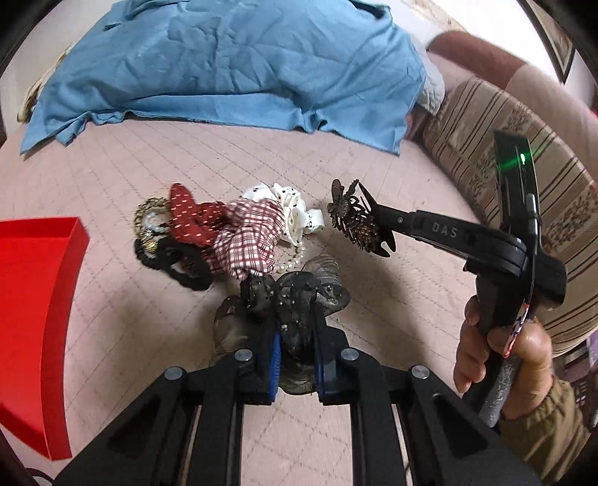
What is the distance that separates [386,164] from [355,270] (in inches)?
11.76

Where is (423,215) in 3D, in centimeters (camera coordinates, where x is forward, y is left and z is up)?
(13.9, -8.6, 2.4)

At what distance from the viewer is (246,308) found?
123 millimetres

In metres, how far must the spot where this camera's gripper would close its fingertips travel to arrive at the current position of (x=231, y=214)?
0.10

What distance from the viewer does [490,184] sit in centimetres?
40.7

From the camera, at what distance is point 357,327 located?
0.21 metres

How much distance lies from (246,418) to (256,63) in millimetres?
533

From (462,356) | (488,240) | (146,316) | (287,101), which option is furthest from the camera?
(287,101)

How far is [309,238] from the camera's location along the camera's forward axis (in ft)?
0.87

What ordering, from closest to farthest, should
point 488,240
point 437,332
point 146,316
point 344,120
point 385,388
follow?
point 385,388, point 488,240, point 146,316, point 437,332, point 344,120

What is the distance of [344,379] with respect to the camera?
7.0 cm

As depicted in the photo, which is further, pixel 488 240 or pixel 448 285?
pixel 448 285

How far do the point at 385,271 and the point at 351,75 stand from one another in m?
0.44

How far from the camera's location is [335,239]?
0.905 feet

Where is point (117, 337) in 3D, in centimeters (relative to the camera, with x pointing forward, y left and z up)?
(14.1, 15.4, -7.4)

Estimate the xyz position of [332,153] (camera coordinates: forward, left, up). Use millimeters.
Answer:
(396, -65, 179)

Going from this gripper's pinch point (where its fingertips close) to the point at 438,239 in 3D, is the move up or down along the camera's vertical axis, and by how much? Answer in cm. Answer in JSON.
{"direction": "up", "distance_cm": 4.3}

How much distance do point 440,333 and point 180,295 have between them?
0.30 m

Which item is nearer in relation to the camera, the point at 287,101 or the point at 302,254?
the point at 302,254

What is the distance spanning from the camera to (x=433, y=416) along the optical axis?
0.146 feet

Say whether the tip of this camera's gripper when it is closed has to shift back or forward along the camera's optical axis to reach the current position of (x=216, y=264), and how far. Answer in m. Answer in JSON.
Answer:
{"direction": "forward", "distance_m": 0.047}

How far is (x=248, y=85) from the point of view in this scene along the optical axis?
0.37 m

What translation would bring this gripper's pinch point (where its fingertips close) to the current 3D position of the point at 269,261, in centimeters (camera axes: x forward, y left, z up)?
(3.6, 2.0, 2.7)

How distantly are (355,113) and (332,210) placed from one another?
0.38 metres

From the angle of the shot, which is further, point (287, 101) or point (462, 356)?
point (287, 101)

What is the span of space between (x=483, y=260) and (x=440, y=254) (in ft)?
0.79

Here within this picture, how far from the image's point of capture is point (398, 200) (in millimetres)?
367
